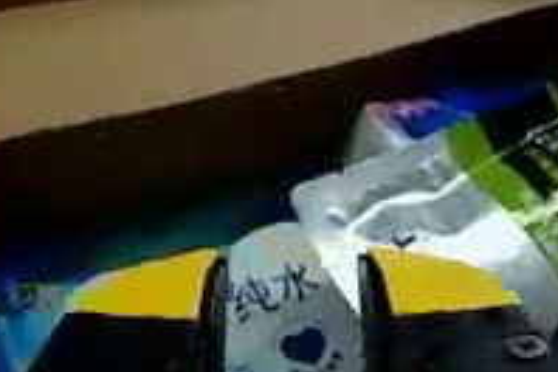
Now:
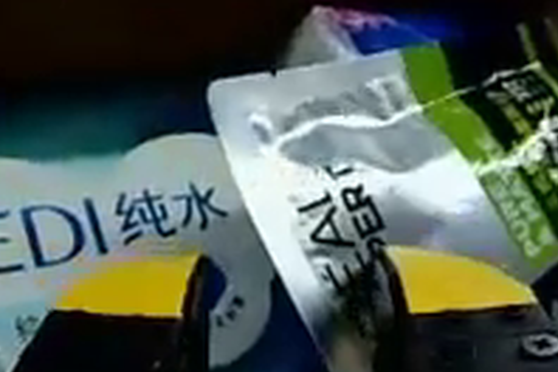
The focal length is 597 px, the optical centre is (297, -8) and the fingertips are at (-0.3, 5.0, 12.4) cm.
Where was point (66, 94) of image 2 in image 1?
[168, 209]
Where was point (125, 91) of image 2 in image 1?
[218, 197]
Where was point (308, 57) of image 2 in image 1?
[368, 150]
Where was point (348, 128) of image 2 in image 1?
[407, 205]
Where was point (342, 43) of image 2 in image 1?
[395, 132]
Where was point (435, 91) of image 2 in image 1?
[477, 158]
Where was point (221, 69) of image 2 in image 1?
[297, 172]
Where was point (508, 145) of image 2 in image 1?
[546, 193]
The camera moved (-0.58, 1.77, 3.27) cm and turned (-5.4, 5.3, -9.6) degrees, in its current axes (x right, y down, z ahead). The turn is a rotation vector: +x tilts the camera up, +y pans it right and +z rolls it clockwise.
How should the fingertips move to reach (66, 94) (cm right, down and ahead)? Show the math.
In image 1: (168, 209)
Lens distortion: too large to triangulate
Depth ≈ 16.7 cm
Right of the camera ≈ -6.9 cm
Down from the camera ≈ 3.0 cm
From the fingertips = (right, down, depth) - fingertips = (-6.9, 3.0, 16.7) - (-0.3, 5.0, 12.4) = (-6.6, -2.0, 4.3) cm
If I closed now, would that point be between the fingertips? no
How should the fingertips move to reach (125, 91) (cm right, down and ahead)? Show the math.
In image 1: (218, 197)
Lens distortion: too large to triangulate
Depth ≈ 17.7 cm
Right of the camera ≈ -5.3 cm
Down from the camera ≈ 3.1 cm
From the fingertips = (right, down, depth) - fingertips = (-5.3, 3.1, 17.7) - (-0.3, 5.0, 12.4) = (-5.0, -1.9, 5.3) cm
If I closed now, would that point be between the fingertips? no
